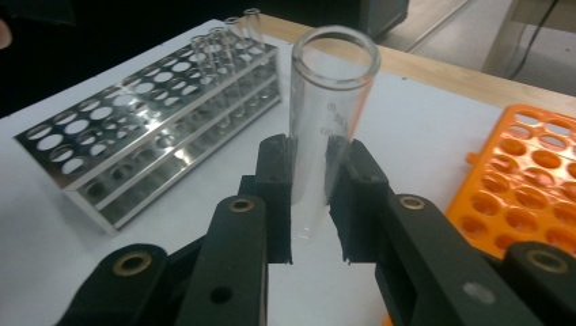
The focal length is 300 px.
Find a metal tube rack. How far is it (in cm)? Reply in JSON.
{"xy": [117, 147], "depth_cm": 23.8}
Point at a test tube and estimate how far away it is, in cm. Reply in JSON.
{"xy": [334, 52], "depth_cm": 6.9}
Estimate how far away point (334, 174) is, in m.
0.09
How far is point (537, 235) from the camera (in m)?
0.18
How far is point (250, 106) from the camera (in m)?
0.35
